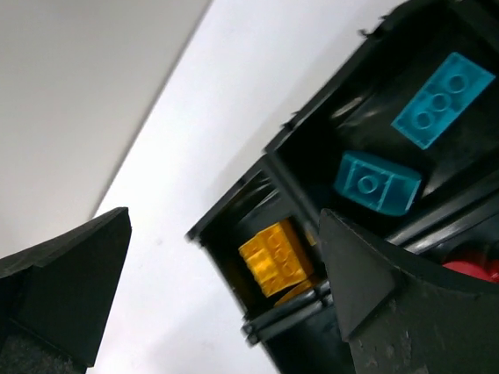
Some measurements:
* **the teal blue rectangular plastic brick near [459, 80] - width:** 3.3 centimetres
